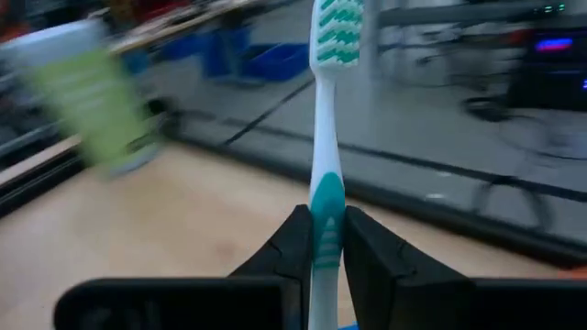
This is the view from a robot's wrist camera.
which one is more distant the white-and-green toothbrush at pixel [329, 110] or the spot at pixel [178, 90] The spot at pixel [178, 90]
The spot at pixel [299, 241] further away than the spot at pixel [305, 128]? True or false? False
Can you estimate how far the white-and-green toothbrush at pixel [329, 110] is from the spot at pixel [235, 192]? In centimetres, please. Around 30.3 cm
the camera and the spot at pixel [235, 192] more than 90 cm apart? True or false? False
